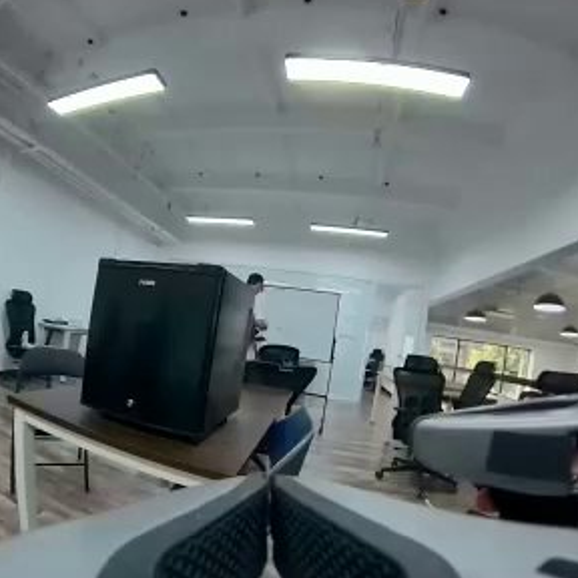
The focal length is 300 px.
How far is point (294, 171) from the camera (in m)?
4.89
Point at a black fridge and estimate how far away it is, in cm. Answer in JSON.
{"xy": [169, 326], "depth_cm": 81.9}
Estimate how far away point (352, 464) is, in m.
2.85
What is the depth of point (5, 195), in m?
2.86
